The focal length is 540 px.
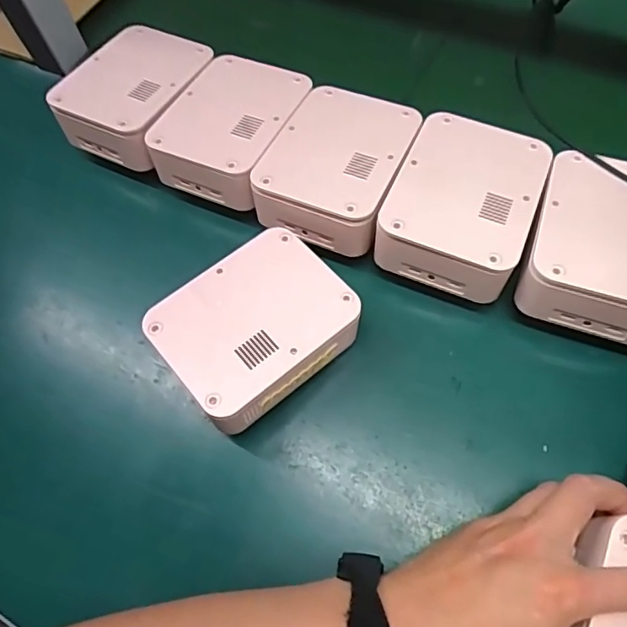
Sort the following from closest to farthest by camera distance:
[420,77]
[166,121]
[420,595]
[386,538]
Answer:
[420,595]
[386,538]
[166,121]
[420,77]

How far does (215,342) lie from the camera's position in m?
0.35

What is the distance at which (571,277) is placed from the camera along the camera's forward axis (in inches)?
13.27

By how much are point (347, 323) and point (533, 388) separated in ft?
0.46

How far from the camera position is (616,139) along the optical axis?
590 millimetres

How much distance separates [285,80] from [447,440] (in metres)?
0.32

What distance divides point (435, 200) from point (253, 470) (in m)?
0.23

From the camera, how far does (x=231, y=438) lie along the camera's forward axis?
0.38m

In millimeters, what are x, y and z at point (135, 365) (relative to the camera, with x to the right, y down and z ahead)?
(-138, 40, 416)

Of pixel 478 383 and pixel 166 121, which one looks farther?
pixel 166 121

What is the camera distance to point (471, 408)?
375 millimetres

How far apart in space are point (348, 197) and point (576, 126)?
0.36 m

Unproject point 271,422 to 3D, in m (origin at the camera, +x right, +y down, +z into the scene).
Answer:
(-0.030, 0.079, 0.387)

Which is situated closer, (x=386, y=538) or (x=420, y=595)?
(x=420, y=595)

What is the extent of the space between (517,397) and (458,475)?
0.228 ft

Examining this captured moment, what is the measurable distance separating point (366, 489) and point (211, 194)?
256mm

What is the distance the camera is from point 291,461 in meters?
0.38

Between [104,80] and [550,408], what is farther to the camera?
[104,80]

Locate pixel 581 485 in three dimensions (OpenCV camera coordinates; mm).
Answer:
(144, 93, 289)

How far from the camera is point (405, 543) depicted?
1.131 feet

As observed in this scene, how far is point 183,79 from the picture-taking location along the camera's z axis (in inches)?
18.10

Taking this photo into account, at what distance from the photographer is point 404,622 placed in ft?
0.85

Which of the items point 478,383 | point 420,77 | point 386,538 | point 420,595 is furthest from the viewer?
point 420,77
